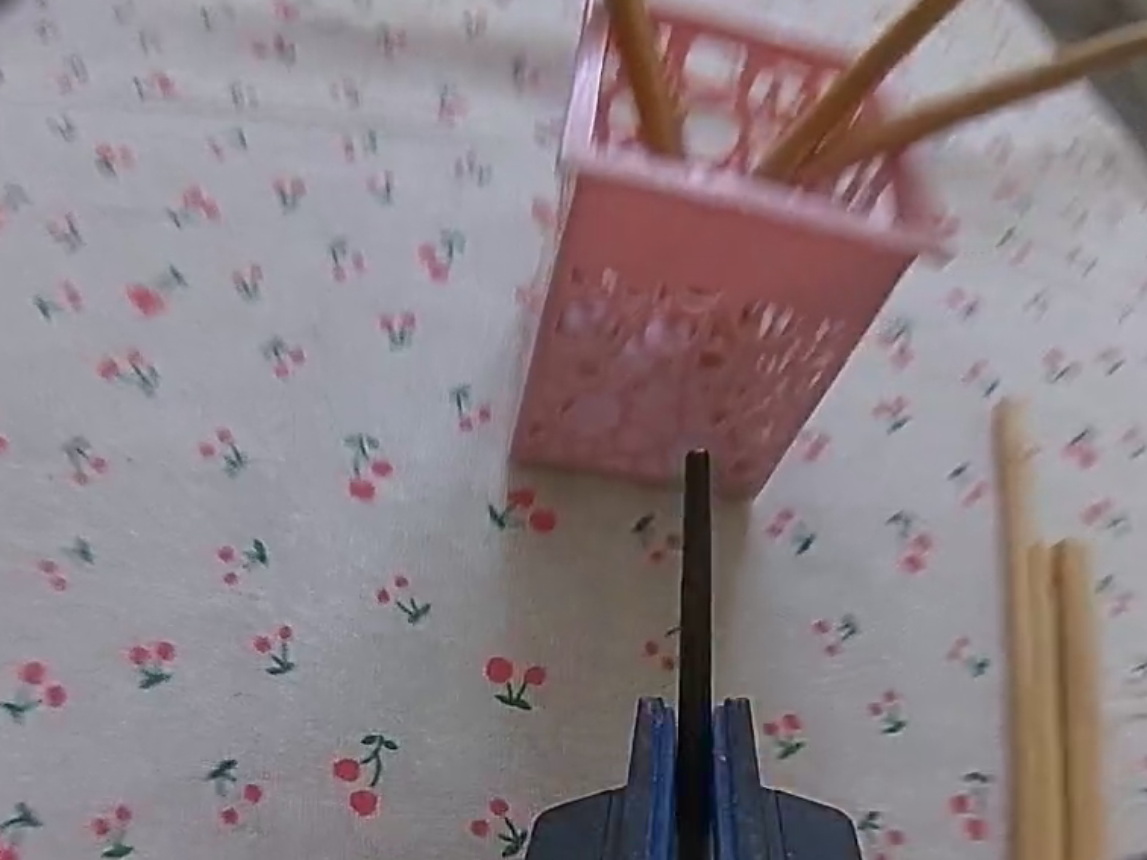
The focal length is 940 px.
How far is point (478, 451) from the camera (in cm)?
23.8
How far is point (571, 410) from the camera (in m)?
0.220
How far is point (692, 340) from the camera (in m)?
0.199
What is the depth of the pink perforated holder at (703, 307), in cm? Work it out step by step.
Physical size: about 6.7 cm
Edge pixels: (559, 228), (895, 283)
Size in the image = sqrt((895 - 559)^2 + (283 - 228)^2) = 340 px
Depth = focal length * physical size / size in the image = 940 * 6.7 / 340 = 18.5 cm
